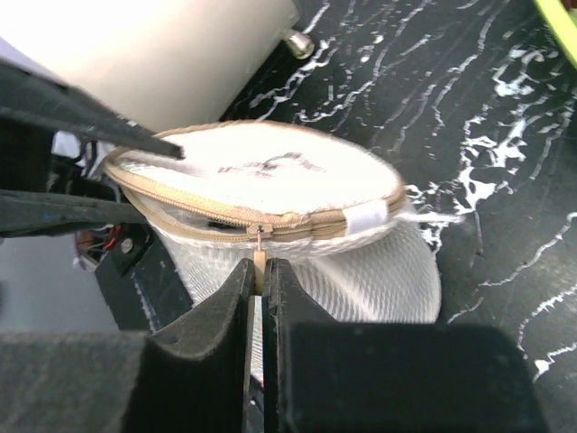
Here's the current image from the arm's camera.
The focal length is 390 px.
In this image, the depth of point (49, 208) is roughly 15.6cm.
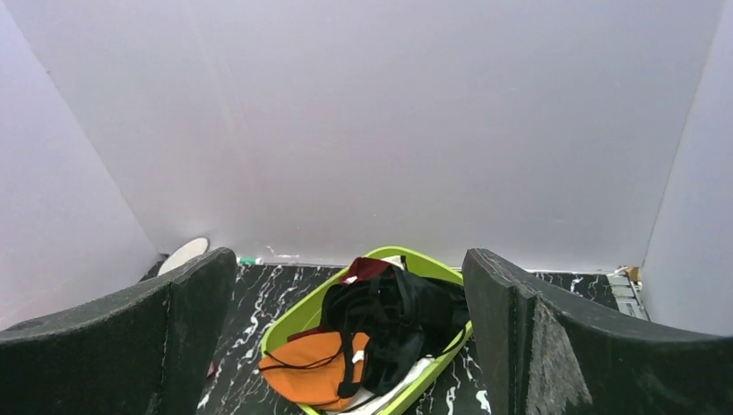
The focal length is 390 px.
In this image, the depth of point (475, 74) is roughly 63.3cm.
